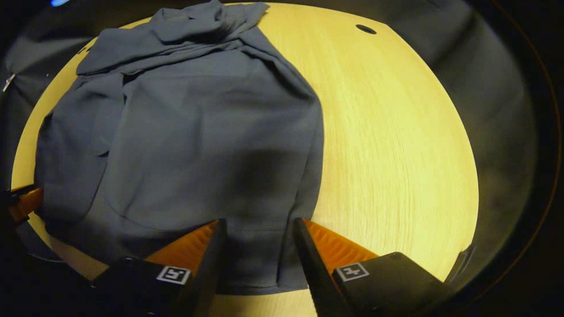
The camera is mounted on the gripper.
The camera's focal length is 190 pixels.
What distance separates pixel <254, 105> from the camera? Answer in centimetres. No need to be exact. 17
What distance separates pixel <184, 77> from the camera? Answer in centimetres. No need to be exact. 16
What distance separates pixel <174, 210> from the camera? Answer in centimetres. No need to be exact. 13
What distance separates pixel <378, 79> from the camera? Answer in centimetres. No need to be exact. 23
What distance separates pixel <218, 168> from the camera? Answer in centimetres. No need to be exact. 14
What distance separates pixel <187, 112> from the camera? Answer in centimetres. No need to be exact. 15
